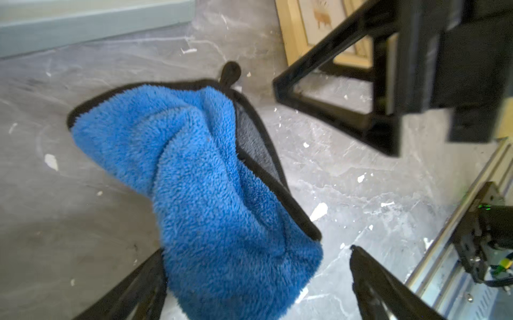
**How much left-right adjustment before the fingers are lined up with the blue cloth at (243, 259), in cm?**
0.7 cm to the left

